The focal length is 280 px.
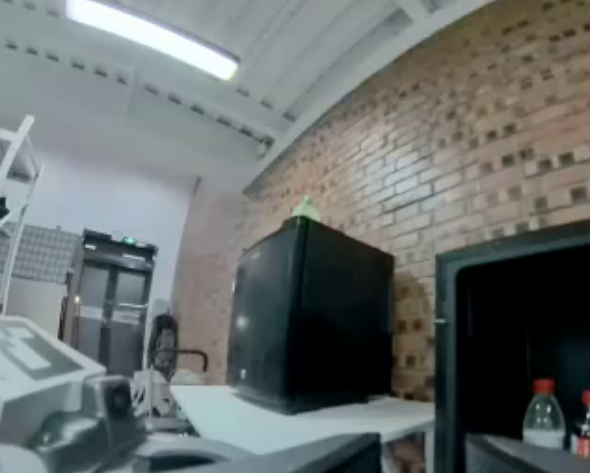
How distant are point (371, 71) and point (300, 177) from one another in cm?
79.9

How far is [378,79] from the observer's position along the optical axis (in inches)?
60.61

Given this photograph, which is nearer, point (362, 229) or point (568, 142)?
point (568, 142)

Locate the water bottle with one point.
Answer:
(542,416)

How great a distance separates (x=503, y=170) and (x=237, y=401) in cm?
102.7

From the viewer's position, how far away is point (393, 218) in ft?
3.424

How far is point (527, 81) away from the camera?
695 mm

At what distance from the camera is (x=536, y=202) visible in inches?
22.03

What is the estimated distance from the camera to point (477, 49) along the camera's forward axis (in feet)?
3.110

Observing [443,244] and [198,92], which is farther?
[198,92]

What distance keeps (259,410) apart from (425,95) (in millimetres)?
1318

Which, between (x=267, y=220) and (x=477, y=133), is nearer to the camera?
(x=477, y=133)

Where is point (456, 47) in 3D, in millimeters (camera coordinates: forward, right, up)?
(1061, 621, 899)

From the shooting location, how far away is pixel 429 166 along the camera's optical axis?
3.164 ft

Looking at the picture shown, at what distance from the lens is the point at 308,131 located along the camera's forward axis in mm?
2189

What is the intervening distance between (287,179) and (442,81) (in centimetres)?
132.2

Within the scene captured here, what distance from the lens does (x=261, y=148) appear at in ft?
10.107

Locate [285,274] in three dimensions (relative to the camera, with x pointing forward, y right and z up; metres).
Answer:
(0.711, -0.025, -0.091)
